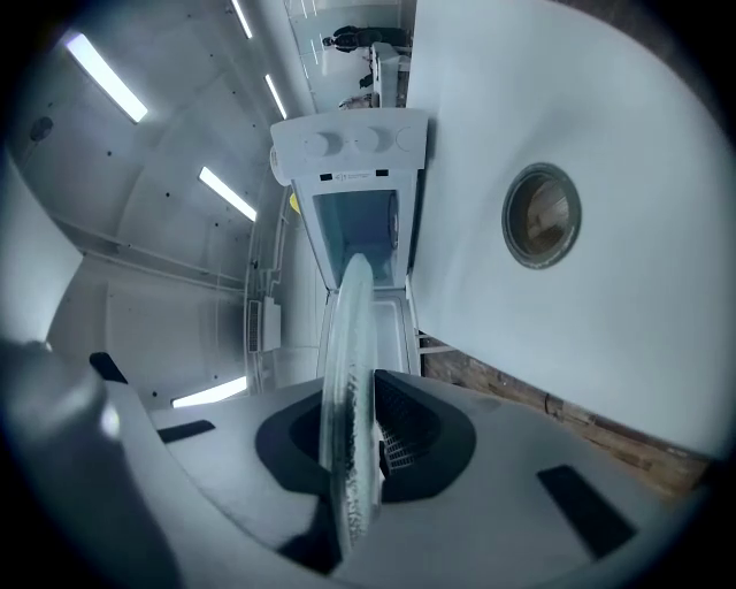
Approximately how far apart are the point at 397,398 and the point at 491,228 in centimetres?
15.6

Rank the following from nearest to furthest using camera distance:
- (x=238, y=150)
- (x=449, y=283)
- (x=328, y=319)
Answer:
(x=449, y=283), (x=328, y=319), (x=238, y=150)

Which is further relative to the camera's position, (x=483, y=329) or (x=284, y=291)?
(x=284, y=291)

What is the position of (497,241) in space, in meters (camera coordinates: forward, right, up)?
(0.126, 0.109, 0.042)

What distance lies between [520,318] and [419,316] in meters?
0.330

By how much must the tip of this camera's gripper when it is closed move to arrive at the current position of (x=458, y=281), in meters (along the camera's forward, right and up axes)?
(0.103, 0.120, 0.065)

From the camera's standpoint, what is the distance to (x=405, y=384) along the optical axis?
0.086m

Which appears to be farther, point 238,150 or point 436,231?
point 238,150

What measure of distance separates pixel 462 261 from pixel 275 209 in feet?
13.702

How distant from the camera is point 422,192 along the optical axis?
0.320 m

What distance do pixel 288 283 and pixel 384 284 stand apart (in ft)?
10.945

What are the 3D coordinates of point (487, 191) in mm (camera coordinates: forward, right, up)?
(129, 107, 91)

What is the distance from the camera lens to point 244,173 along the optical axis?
8.067 ft

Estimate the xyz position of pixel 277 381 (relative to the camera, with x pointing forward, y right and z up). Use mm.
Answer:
(3096, -1925, -1885)

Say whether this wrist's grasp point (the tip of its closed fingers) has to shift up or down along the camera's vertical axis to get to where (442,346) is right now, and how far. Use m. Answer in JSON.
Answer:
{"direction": "down", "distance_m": 0.500}

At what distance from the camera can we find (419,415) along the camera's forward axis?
70 mm

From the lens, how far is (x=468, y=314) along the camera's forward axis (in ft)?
0.604

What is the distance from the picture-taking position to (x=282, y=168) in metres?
0.236

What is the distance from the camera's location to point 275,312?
3.084 metres

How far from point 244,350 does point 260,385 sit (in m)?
0.815

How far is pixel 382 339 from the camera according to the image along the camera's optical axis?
0.436 metres

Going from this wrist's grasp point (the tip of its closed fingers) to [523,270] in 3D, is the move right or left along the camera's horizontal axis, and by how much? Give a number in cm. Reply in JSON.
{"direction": "right", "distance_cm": 11.6}

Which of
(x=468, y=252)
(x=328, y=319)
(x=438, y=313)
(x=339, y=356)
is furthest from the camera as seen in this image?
(x=328, y=319)

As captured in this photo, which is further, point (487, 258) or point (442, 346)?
point (442, 346)

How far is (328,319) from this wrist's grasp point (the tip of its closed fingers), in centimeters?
37.3

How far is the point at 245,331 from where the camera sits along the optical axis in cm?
246.5

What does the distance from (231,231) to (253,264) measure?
792mm
